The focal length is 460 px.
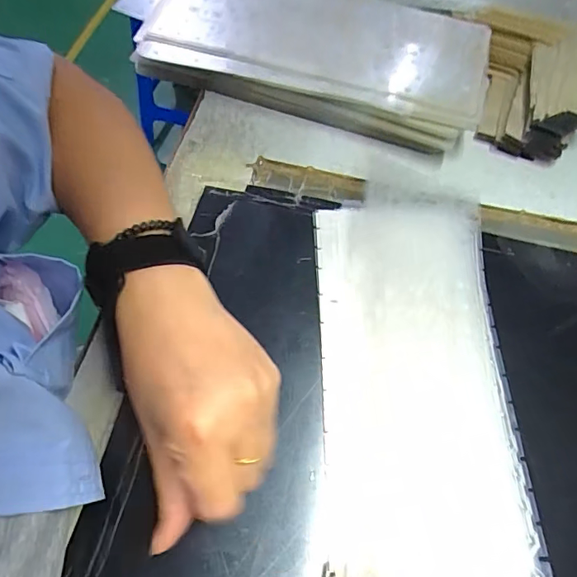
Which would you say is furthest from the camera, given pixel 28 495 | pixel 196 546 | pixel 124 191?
pixel 124 191

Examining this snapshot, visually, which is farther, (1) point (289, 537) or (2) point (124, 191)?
(2) point (124, 191)

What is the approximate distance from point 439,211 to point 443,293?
0.08 m

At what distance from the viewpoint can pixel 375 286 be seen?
1.167ft

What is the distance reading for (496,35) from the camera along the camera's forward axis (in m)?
0.47

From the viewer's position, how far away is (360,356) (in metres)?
0.33

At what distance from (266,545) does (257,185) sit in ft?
0.93

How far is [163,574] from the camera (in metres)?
0.26

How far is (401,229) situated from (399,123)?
111mm

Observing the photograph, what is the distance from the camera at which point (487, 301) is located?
36.4 centimetres

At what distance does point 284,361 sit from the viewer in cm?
32.8

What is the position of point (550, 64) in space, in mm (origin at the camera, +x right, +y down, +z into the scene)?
(239, -204, 442)

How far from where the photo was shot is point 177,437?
0.620ft

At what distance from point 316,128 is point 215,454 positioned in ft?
1.14

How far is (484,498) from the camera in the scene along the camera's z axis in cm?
28.7

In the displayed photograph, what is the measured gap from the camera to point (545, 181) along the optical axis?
0.43 m

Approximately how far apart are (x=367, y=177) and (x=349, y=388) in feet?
0.64

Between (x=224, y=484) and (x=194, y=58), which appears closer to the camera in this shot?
(x=224, y=484)

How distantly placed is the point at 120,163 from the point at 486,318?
287 millimetres

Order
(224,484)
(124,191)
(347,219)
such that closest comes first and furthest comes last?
1. (224,484)
2. (124,191)
3. (347,219)

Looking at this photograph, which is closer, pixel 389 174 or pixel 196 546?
pixel 196 546

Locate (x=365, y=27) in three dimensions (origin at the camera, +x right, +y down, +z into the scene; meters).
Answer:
(0.070, -0.240, 0.440)

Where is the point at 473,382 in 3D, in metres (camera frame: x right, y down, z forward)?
(0.127, 0.065, 0.322)
